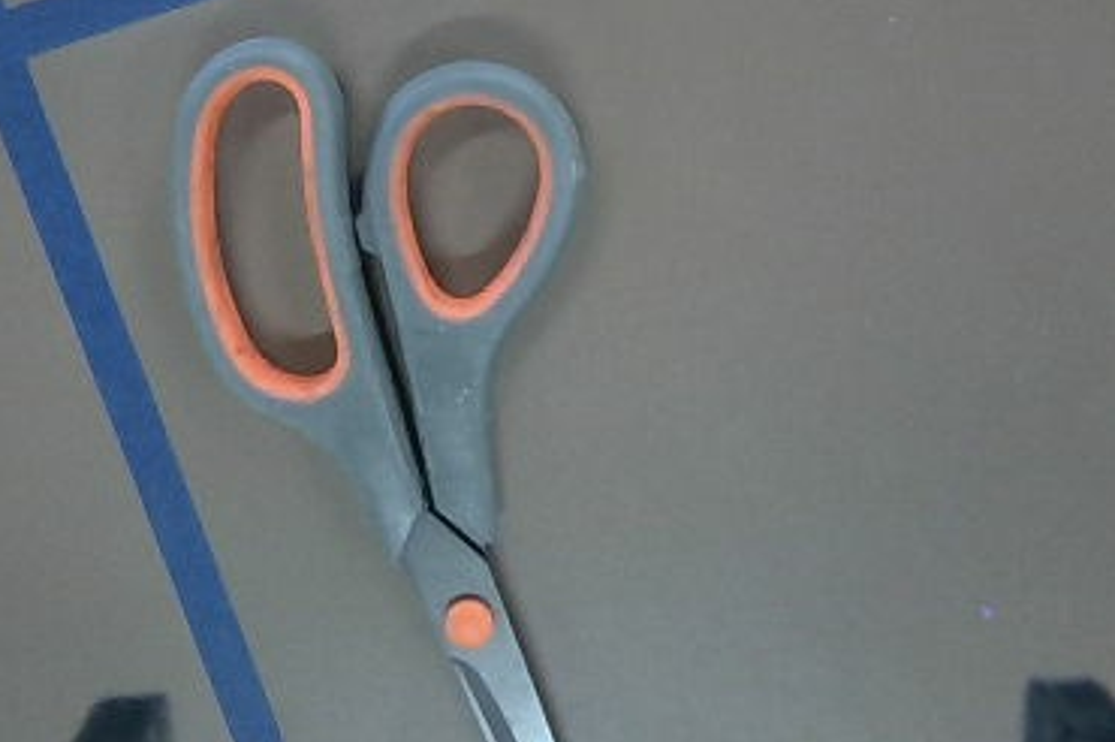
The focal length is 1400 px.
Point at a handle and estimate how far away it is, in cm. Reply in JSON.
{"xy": [342, 408], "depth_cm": 26.7}
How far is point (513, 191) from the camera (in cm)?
27.0
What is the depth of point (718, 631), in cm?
28.2
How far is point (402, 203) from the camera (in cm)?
26.2
